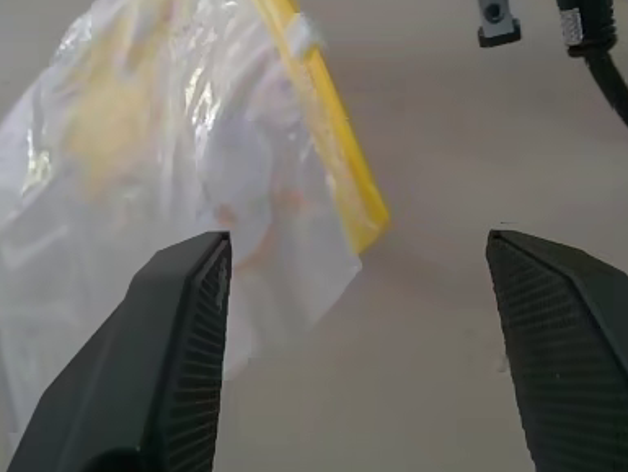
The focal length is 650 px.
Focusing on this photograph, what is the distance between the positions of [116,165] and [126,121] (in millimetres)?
15

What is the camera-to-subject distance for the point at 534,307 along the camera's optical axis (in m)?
0.088

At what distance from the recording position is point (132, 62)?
0.203 metres

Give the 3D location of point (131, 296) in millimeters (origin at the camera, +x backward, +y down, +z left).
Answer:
(-75, 7, 21)

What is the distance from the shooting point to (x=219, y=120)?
168 millimetres

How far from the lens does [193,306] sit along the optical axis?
7.4 centimetres

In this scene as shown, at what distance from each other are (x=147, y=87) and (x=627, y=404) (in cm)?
16.6

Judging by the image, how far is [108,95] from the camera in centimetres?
20.5

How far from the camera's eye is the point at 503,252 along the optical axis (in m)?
0.101

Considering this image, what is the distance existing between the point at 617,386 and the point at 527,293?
25 millimetres

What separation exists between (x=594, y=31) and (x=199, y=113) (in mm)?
104

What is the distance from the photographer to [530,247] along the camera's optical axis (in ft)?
0.303

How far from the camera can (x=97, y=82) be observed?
21.2cm

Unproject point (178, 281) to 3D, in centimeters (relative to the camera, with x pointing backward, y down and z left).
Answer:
(-7.7, 0.5, 1.6)

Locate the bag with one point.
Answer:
[170,149]
